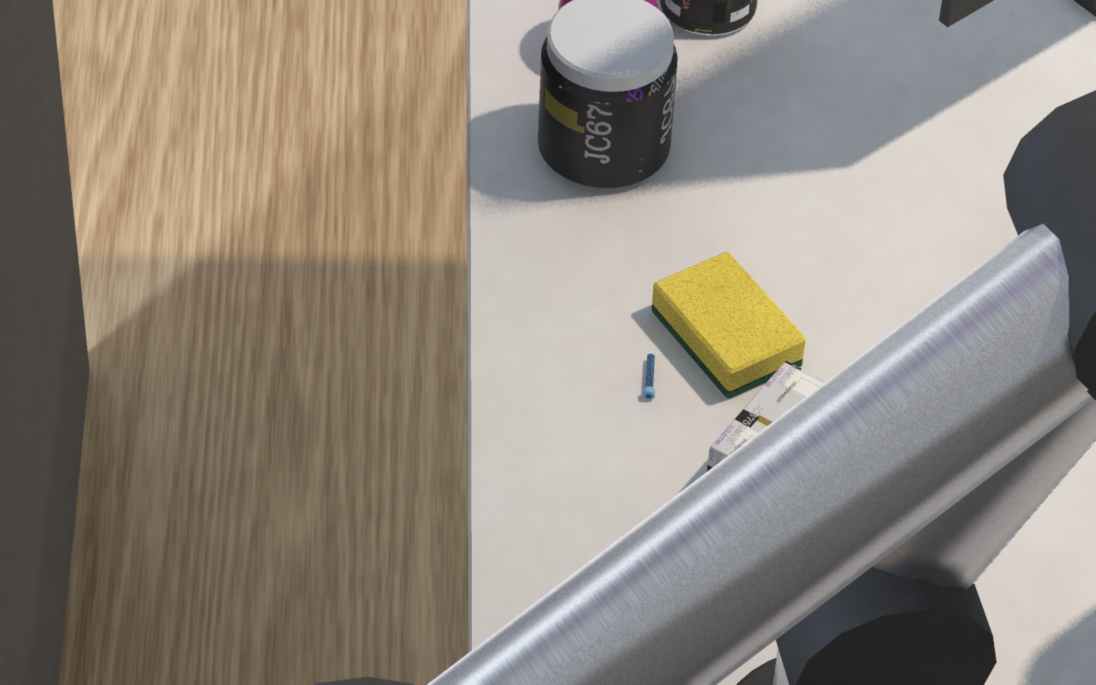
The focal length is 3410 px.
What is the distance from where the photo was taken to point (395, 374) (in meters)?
3.04

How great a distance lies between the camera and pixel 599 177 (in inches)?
86.02

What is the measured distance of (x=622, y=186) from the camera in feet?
7.19

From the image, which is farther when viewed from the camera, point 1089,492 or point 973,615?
point 1089,492

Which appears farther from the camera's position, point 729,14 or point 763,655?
point 729,14

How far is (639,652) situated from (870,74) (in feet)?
2.63

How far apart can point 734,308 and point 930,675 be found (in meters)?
0.42

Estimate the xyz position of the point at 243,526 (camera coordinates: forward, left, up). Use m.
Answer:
(2.912, 0.260, -0.157)

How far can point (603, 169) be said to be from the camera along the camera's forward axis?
2.18 metres

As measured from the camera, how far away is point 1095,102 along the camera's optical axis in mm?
1602

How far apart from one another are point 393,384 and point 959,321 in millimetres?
1487

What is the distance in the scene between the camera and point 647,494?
2027 mm

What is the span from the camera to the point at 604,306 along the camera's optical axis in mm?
2129

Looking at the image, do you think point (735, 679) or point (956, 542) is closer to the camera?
point (956, 542)

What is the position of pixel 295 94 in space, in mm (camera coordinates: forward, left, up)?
(3275, 242, 238)

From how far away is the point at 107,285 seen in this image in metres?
3.10

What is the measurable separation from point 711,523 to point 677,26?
785mm

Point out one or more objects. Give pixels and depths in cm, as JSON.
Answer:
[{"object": "bolt", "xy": [649, 378], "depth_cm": 208.1}]
